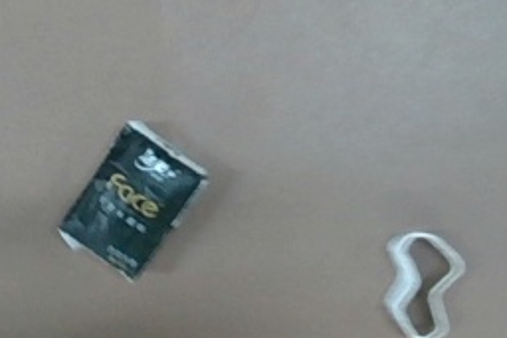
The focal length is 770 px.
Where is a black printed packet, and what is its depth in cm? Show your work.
Pixel: (143, 186)
Edge pixels: (98, 255), (170, 147)
Apparent size = sqrt((170 - 98)^2 + (255 - 147)^2) = 130 px
True size ≈ 7.6 cm
Depth = focal length * true size / apparent size = 770 * 7.6 / 130 = 45.0 cm
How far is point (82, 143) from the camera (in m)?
0.445
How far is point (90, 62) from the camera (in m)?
0.439
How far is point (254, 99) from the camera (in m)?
0.439
